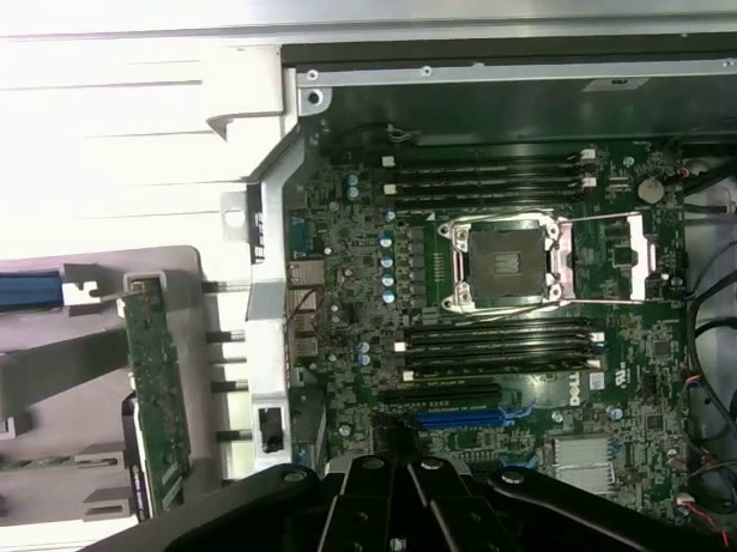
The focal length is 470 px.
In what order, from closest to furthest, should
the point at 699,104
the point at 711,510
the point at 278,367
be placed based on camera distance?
the point at 278,367 → the point at 699,104 → the point at 711,510

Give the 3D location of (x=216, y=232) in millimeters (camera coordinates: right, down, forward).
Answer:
(-120, -34, 373)

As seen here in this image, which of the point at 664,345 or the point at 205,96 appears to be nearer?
the point at 205,96

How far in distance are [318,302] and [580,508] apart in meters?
0.257

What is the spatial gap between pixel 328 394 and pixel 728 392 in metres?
0.324

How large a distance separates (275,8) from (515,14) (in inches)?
7.41

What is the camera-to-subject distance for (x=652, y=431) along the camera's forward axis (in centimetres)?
36.3

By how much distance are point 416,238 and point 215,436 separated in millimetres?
223

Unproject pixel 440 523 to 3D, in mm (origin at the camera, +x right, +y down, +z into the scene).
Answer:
(12, 43, 80)

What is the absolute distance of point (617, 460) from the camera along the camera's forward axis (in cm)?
36.3

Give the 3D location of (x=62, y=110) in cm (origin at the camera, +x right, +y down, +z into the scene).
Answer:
(-23.9, -12.9, 36.9)

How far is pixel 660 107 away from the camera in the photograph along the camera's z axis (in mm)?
287

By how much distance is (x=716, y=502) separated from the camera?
360mm

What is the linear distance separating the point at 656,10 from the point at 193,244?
1.335 feet

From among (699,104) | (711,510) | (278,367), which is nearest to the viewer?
(278,367)

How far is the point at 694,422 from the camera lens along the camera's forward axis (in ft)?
1.219

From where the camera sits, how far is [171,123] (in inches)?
14.55

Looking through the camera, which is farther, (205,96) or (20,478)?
(20,478)

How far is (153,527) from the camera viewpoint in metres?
0.080

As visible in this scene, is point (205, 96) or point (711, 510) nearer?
point (205, 96)

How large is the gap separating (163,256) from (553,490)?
34.3 cm

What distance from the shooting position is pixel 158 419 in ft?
1.018

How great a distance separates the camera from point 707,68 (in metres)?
0.211
